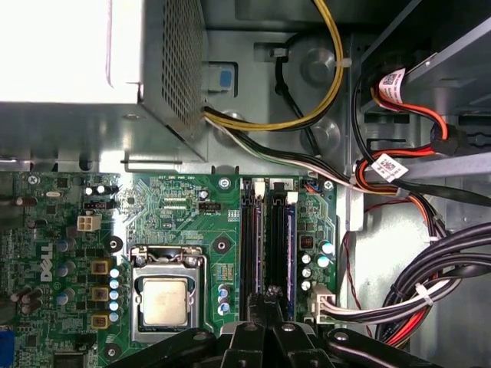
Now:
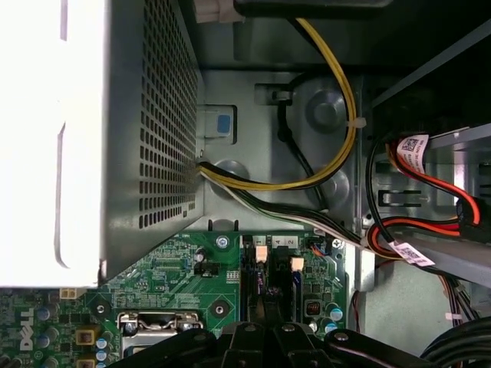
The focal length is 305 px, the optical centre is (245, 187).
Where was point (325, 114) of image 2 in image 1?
[318, 71]
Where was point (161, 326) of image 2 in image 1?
[168, 259]
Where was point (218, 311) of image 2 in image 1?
[220, 247]
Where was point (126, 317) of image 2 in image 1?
[137, 250]
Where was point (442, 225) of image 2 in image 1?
[419, 150]
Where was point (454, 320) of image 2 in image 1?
[431, 242]
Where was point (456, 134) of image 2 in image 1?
[428, 63]
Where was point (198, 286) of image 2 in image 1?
[202, 224]
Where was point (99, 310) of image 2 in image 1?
[112, 245]
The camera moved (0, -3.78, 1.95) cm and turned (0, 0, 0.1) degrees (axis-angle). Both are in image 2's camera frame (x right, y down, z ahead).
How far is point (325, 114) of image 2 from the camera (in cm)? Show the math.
Match in image 1: (318, 71)
Lens distortion: small
Without the rotation = (318, 71) rotated by (0, 0, -0.1) degrees = (318, 71)
Shift in y = 71 - 114 = -43 px
Pixels from centre = 71 - 187 = -116 px
Depth = (focal length × move down - pixels from centre × move ahead) / shift = (305 × (-3.78) - (-116) × 1.95) / (-43) = (-1152.9 - (-226.2)) / (-43) = -926.7 / (-43) = 21.6 cm
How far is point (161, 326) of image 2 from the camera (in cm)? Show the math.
Match in image 1: (168, 259)
Lens distortion: small
Without the rotation = (168, 259) rotated by (0, 0, -0.1) degrees = (168, 259)
Shift in y = 259 - 326 = -67 px
Pixels from centre = 259 - 187 = 72 px
Depth = (focal length × move down - pixels from centre × move ahead) / shift = (305 × (-3.78) - 72 × 1.95) / (-67) = (-1152.9 - 140.4) / (-67) = -1293.3 / (-67) = 19.3 cm
